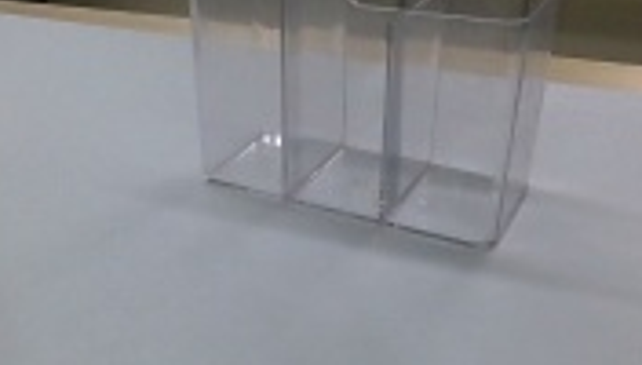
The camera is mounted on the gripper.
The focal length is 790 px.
How much more distant than the surface at [125, 239] is the surface at [596, 166]? Give it in inches. Format: JSON
Answer: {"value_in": 2.2}
How much more distant than the surface at [523, 96] is the surface at [78, 147]? Give it in inches. Format: JSON
Answer: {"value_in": 3.9}
How much more distant than the surface at [242, 337] is the surface at [315, 220]? Give it in inches. Format: JSON
Answer: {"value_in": 2.5}
what depth is the surface at [600, 337] at
Give it in inches. Format: JSON
Answer: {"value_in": 10.1}
